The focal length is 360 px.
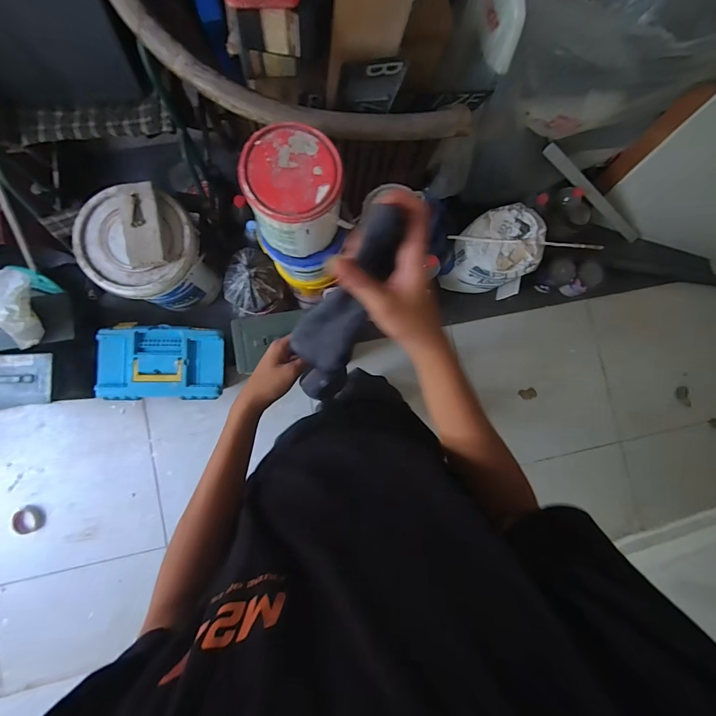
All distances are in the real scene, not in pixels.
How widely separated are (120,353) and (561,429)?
5.603 ft

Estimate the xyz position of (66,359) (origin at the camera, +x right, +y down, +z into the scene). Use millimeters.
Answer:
(-941, 4, 1173)

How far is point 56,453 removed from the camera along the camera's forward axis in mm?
1285

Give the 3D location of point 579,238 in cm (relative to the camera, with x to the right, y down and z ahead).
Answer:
(87.7, -47.2, 143.5)

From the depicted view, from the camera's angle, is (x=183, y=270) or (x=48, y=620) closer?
(x=183, y=270)

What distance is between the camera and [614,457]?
143.8cm

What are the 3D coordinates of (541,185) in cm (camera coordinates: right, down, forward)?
(60.0, -56.2, 118.7)

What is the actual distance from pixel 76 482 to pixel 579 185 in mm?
1969

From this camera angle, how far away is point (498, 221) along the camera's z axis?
113.5 cm

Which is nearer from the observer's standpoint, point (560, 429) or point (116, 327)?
point (116, 327)

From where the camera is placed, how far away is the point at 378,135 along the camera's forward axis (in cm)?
78.1

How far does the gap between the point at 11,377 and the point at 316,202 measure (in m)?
1.140

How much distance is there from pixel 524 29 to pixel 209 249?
102.5cm

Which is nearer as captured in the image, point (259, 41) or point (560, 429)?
point (259, 41)

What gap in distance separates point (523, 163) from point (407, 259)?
104.1 centimetres

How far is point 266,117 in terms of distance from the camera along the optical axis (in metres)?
0.721

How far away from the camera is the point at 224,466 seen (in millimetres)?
425

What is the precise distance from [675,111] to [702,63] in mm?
202

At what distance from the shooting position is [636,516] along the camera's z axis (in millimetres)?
1412

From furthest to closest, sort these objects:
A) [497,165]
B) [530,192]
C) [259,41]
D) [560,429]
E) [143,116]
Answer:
1. [560,429]
2. [530,192]
3. [497,165]
4. [143,116]
5. [259,41]

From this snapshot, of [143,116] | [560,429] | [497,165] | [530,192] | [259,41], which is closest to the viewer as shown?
[259,41]

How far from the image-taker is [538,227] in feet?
3.697

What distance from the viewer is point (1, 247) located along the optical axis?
3.690 ft
